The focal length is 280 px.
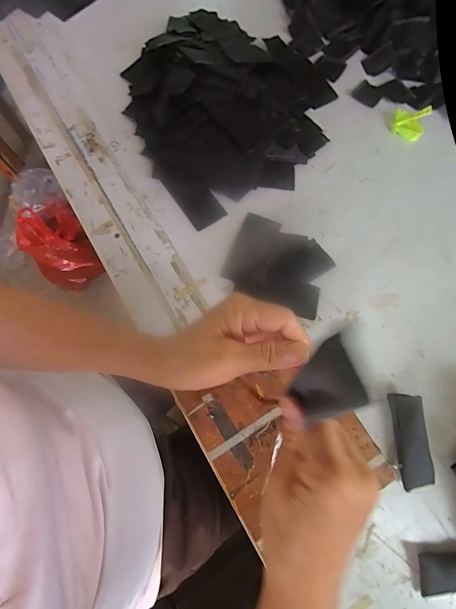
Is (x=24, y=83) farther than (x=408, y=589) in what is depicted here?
Yes

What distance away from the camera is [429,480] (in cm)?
32.8

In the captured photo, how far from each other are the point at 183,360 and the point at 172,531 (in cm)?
28.5

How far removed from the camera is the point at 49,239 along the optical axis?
3.040 ft

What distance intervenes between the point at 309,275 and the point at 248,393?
0.608 feet

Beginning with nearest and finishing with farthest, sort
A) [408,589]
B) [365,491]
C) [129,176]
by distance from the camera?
[365,491] < [408,589] < [129,176]

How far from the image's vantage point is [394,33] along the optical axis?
511 millimetres

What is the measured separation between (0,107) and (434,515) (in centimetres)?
195.8

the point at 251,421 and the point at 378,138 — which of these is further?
the point at 378,138

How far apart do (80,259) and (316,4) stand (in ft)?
3.040

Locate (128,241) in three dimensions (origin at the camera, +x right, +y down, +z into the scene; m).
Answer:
(-0.147, -0.093, 0.413)

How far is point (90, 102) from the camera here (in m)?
0.483

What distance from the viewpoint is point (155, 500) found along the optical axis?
325 millimetres

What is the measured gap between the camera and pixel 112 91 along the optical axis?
0.489m

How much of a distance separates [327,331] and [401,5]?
0.610 meters

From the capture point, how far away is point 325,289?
1.291 ft

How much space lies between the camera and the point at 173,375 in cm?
19.2

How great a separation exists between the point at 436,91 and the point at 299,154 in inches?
11.64

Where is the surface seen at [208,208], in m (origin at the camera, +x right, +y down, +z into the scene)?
(-0.030, -0.147, 0.427)

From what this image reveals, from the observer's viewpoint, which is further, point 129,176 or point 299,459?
point 129,176

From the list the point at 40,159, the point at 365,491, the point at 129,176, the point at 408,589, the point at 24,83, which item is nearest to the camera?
the point at 365,491

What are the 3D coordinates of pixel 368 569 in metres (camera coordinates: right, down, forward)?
(0.158, 0.298, 0.314)

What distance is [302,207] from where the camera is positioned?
0.441m
